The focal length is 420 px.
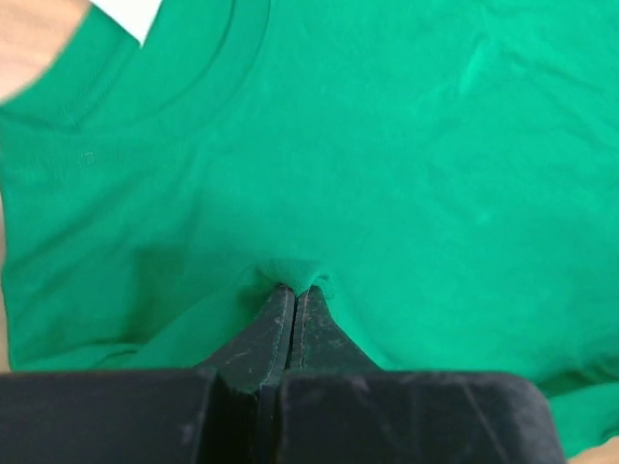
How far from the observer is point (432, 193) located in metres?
0.305

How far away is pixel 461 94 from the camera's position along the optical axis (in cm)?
30.8

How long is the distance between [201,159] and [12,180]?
91mm

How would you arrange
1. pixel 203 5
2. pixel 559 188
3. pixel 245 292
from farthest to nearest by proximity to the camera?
1. pixel 559 188
2. pixel 203 5
3. pixel 245 292

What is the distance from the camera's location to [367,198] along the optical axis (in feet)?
0.931

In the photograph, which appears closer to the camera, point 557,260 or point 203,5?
point 203,5

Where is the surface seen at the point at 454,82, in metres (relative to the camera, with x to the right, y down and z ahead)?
(0.104, -0.107, 0.304)

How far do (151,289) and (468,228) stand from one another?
0.230 m

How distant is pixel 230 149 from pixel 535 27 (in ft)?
0.868

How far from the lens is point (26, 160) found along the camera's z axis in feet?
0.679

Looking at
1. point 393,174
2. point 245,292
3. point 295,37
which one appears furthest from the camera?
point 393,174

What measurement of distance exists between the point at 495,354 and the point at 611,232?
174mm

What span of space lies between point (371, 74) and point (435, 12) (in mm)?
70

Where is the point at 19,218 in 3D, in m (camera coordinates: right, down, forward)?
(-0.142, -0.007, 0.207)

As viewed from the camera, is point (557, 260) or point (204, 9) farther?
point (557, 260)

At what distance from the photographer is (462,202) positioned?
317 millimetres

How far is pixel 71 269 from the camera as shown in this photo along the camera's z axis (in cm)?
21.9

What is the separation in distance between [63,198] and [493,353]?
1.079ft

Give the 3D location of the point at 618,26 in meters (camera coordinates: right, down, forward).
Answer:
(0.273, -0.181, 0.372)

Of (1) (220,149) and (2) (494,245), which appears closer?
(1) (220,149)

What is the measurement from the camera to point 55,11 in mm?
208

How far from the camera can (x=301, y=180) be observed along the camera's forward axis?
0.264 metres

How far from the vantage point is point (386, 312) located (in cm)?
29.7
